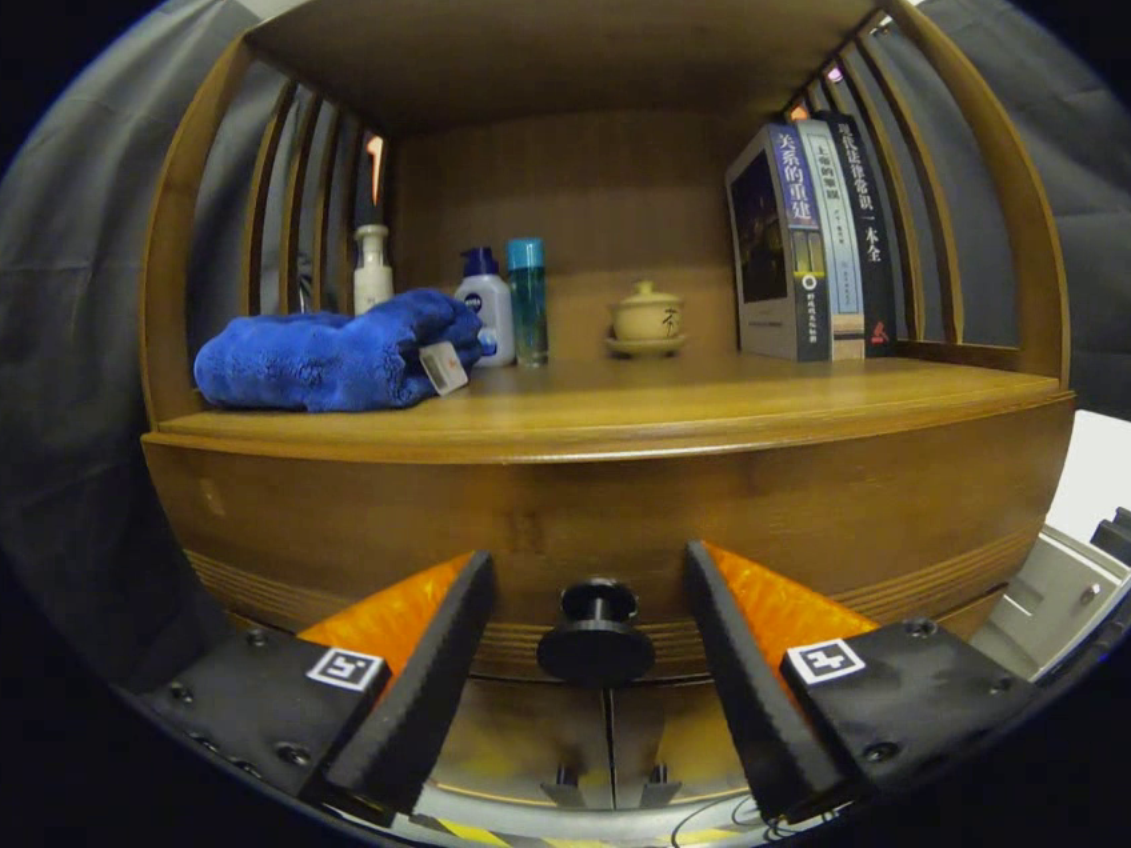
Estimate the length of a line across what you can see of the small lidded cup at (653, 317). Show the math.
Actual size ~ 7.0 cm
Edges: (610, 321), (681, 316)
Apparent size = sqrt((681 - 610)**2 + (321 - 316)**2) = 71 px
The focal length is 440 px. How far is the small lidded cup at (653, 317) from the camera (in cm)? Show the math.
Depth = focal length * actual size / apparent size = 440 * 7.0 / 71 = 43.4 cm
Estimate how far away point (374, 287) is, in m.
0.413
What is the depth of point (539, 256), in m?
0.414
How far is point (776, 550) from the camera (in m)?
0.157
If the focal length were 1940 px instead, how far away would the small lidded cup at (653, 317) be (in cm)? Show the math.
Depth = focal length * actual size / apparent size = 1940 * 7.0 / 71 = 191.3 cm
